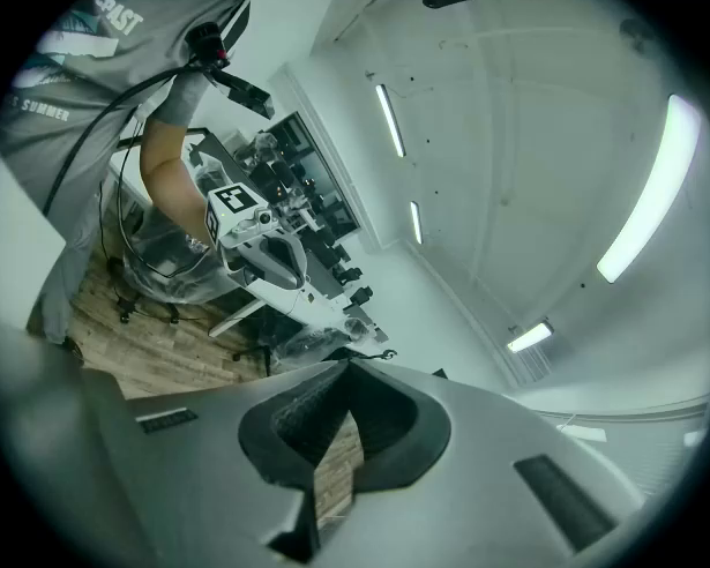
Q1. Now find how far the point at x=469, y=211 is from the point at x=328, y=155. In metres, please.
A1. 3.28

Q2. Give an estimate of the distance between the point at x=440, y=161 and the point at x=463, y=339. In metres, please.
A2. 3.84

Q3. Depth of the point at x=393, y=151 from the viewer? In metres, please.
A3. 3.32

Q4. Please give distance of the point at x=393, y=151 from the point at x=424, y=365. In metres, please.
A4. 4.97

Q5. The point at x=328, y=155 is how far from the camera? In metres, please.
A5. 3.41

